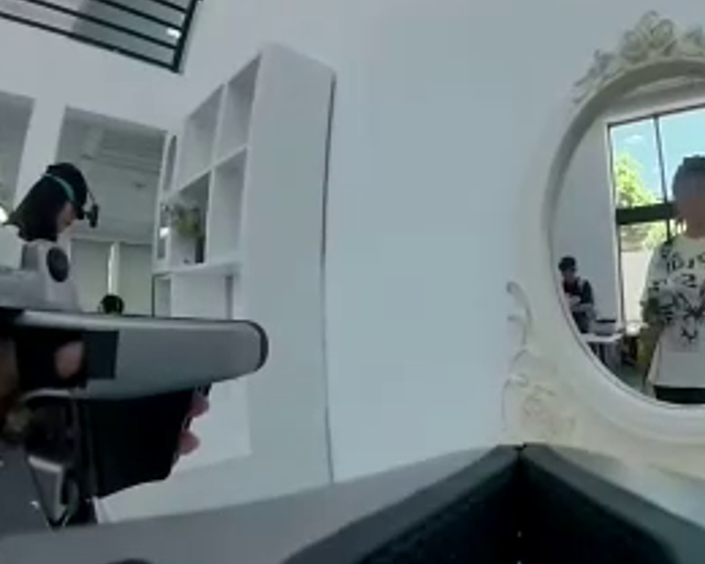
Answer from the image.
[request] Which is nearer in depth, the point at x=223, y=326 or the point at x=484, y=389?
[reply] point at x=223, y=326
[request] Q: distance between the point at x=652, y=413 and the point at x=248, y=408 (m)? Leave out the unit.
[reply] 1.03
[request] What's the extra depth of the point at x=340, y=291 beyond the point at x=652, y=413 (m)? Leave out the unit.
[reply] 0.73
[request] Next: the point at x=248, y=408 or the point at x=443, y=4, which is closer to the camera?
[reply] point at x=443, y=4
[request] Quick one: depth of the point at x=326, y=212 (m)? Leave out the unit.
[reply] 1.35
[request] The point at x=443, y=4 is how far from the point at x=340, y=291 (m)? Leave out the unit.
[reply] 0.87
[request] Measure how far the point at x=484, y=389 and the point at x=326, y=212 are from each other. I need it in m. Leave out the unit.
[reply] 0.78
